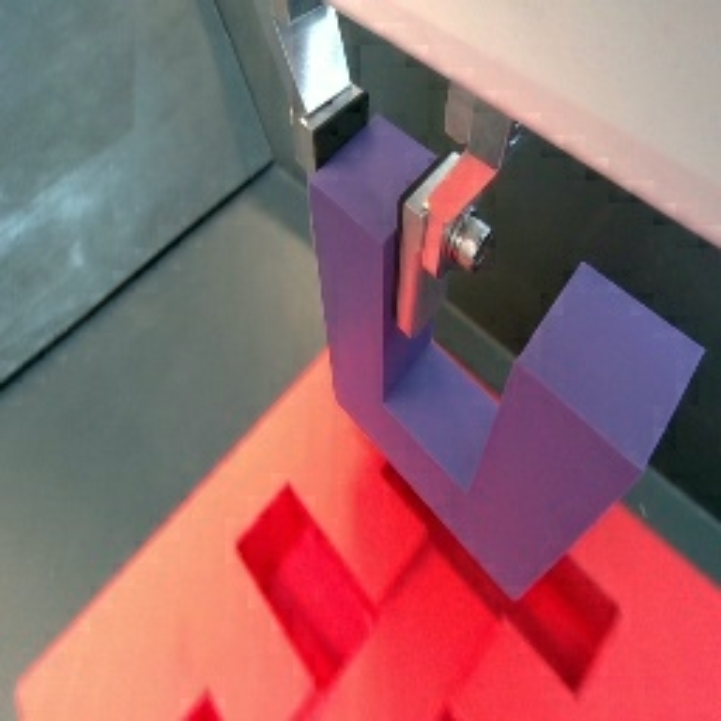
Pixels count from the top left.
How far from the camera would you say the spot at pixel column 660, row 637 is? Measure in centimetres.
16.7 cm
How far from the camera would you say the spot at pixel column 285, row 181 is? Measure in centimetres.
42.3 cm
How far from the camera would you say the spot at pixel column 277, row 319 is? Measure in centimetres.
34.2 cm
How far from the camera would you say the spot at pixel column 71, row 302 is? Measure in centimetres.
36.5 cm
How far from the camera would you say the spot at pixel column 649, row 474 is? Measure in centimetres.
25.0 cm
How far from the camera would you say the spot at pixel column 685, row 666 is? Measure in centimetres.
16.2 cm
